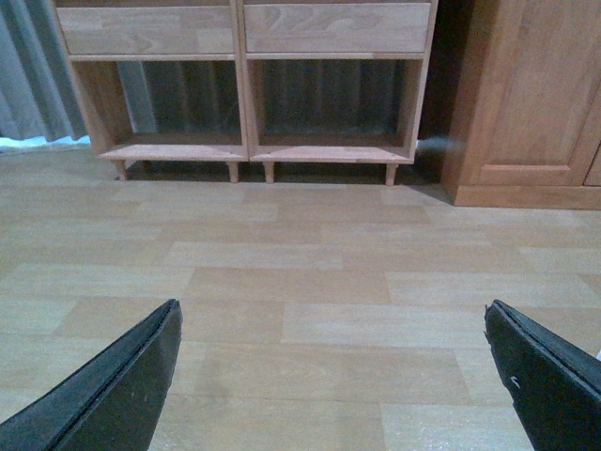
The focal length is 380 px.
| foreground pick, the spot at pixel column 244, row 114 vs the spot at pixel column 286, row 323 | The spot at pixel column 286, row 323 |
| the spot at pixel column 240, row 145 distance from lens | 1.5 metres |
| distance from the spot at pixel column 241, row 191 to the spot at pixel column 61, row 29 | 0.8 metres |
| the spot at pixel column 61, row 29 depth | 1.2 metres |
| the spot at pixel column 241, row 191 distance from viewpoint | 1.3 metres |
